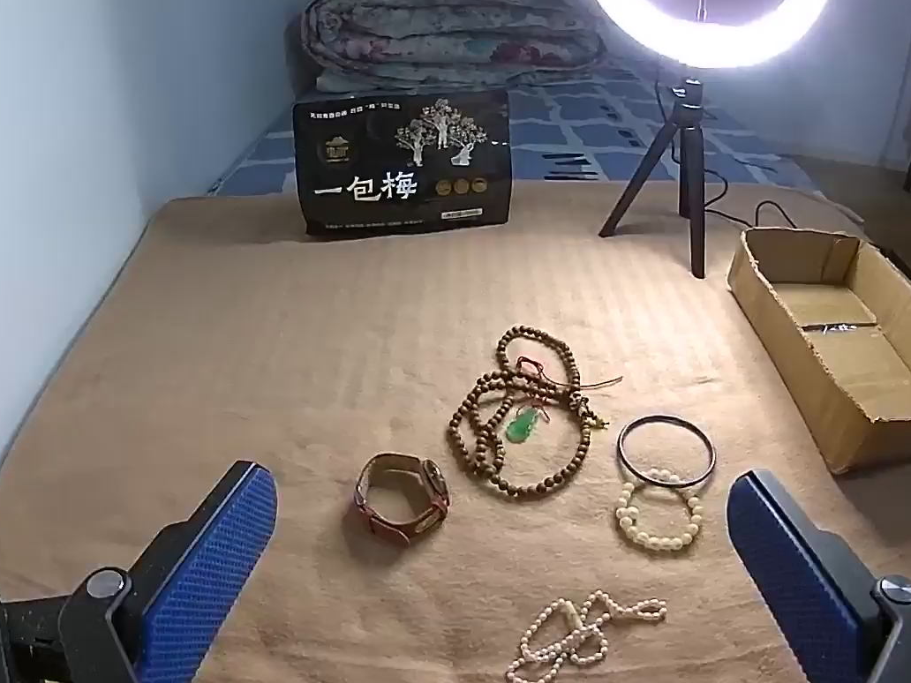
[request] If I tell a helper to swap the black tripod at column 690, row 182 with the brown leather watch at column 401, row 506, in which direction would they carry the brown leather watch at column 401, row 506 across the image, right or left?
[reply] right
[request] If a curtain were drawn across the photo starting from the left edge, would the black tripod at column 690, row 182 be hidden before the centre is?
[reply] no
